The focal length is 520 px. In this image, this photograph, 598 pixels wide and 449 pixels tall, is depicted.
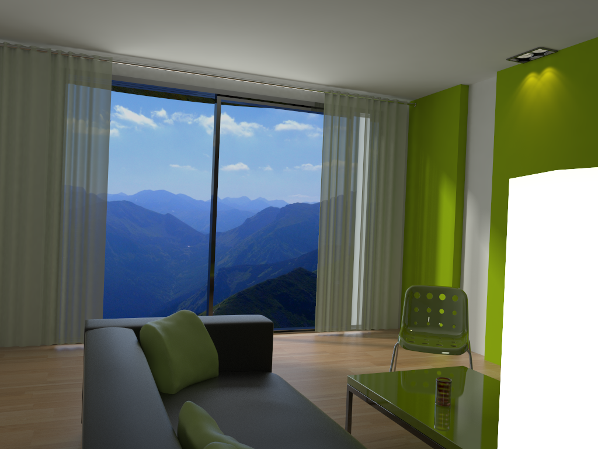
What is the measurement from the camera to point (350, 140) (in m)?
5.61

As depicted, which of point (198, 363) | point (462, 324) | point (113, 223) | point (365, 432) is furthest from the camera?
point (113, 223)

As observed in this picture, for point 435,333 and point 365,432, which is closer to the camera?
point 365,432

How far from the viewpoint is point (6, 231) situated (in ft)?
14.5

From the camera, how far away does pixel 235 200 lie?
37.7 feet

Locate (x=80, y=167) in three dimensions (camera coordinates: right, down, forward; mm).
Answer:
(-1937, -504, 4586)

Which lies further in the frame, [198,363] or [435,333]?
[435,333]

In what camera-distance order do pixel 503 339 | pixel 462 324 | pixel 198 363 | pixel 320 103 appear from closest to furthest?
pixel 503 339 → pixel 198 363 → pixel 462 324 → pixel 320 103

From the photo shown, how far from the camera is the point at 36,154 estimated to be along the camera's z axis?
14.6 feet

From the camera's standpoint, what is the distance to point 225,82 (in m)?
5.19

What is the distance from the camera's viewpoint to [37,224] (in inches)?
176

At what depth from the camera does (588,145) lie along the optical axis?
151 inches

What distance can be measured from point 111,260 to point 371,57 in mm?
7917

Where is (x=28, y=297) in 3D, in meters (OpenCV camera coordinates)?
(-2.32, 0.63, 4.46)

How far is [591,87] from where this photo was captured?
3821 mm

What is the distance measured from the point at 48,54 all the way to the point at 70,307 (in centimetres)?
220

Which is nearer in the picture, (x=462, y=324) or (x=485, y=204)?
(x=462, y=324)

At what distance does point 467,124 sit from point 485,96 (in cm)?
34

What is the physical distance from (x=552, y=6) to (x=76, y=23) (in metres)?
3.37

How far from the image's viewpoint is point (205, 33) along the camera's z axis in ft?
13.3

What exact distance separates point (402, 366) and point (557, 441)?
4.28 m

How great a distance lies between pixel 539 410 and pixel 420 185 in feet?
18.3

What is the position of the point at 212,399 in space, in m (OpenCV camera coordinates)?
(-0.39, 0.78, 2.32)
